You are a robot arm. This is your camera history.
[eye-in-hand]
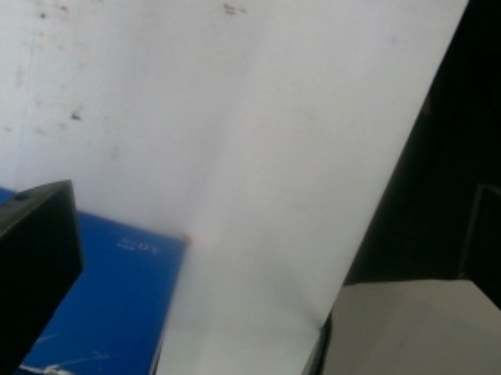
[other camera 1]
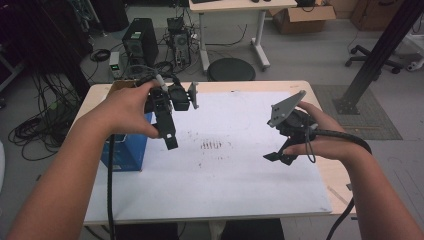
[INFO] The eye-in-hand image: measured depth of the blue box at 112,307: 23.2 cm
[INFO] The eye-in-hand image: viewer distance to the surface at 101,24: 28.1 cm
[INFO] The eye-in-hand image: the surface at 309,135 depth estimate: 31.4 cm
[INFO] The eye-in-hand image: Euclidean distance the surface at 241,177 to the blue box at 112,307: 14.4 cm
